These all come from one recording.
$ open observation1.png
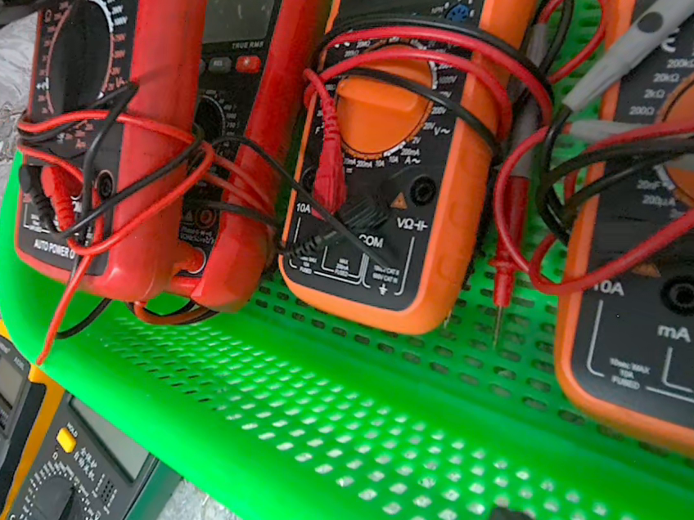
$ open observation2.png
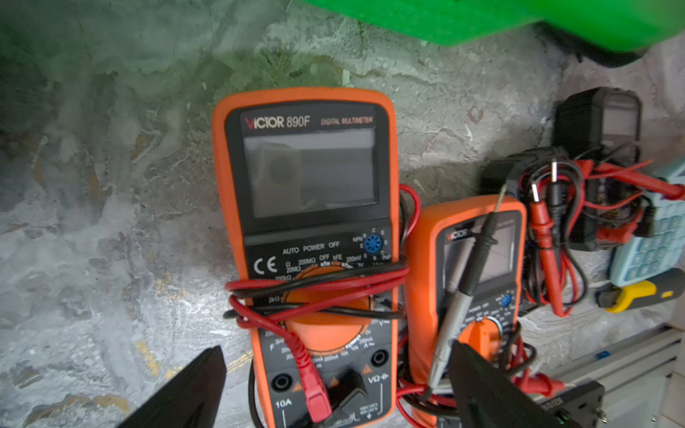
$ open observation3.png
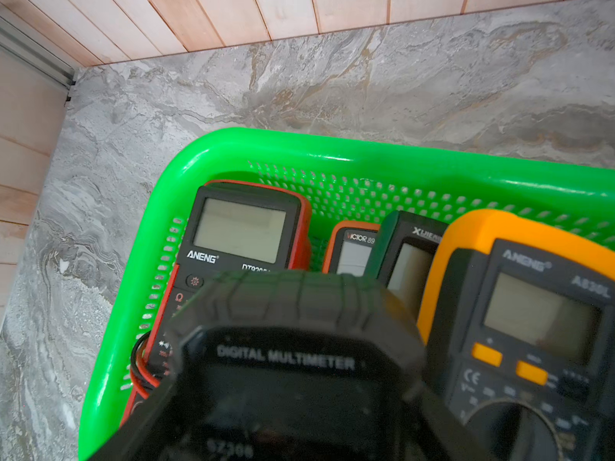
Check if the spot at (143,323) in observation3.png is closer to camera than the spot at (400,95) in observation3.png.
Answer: Yes
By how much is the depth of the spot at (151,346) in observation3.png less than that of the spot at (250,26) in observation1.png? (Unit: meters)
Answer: 0.096 m
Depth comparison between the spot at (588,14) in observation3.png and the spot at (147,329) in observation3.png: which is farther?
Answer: The spot at (588,14) in observation3.png
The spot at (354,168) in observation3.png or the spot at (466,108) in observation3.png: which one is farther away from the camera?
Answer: The spot at (466,108) in observation3.png
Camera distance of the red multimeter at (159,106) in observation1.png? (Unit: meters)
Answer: 0.175 m
